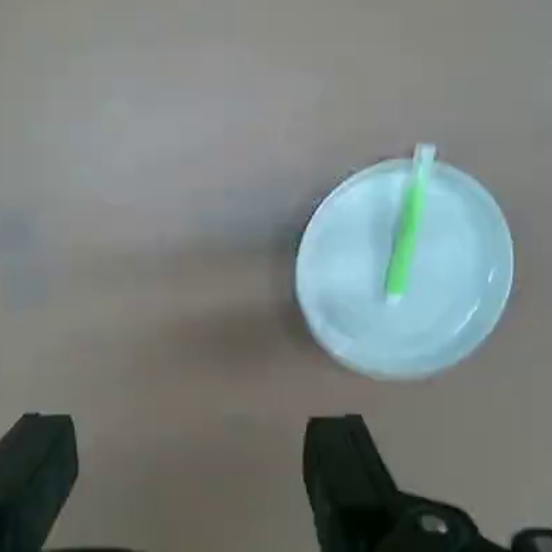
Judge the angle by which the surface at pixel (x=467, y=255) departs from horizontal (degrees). ~6°
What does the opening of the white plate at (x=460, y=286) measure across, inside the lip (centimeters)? ~17 cm
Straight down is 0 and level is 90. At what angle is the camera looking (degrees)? ~11°
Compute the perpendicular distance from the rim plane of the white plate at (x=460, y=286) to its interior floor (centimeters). ~1 cm
